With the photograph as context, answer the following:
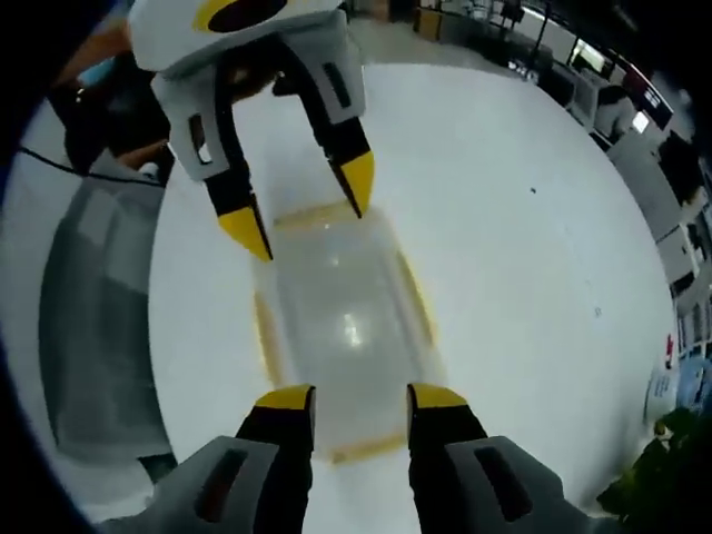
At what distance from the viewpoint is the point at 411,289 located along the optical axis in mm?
229

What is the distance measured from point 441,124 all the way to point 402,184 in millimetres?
178

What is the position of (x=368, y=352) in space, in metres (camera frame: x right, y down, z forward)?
(0.009, 0.073, 0.209)

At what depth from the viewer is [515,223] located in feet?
0.842

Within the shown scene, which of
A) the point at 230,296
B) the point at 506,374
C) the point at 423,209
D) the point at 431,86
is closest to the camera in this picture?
the point at 506,374

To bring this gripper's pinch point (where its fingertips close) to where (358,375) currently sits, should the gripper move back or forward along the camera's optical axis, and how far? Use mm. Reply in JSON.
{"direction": "forward", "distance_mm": 74}

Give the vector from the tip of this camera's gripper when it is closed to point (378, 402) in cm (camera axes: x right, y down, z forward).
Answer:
(0.7, 6.2, 6.5)

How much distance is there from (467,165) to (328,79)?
277mm

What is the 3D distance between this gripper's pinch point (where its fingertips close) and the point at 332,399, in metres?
0.097

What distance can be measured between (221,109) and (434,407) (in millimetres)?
166

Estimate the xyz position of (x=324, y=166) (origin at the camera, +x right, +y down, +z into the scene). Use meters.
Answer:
(-0.047, -0.143, 0.290)

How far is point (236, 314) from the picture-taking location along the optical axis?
0.734ft

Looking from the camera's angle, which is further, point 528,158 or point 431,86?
point 431,86

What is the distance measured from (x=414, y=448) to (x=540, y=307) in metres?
0.243

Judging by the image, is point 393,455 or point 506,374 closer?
point 393,455

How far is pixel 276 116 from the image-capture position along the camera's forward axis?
0.349 m

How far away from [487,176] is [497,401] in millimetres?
293

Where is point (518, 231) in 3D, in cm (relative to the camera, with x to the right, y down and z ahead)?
(20.7, -5.4, 25.2)

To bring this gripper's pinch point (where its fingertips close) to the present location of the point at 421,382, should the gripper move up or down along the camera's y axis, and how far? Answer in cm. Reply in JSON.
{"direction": "down", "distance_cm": 4.6}

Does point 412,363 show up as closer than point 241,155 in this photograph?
No

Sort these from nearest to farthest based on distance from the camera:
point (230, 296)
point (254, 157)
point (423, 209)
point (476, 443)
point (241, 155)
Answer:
point (476, 443), point (241, 155), point (230, 296), point (423, 209), point (254, 157)

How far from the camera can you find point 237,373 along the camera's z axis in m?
0.202

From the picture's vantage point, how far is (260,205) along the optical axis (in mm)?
271

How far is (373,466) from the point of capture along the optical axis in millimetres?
168

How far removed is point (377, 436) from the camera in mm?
180

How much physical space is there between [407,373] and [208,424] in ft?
0.735

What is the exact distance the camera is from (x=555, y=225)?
257 millimetres
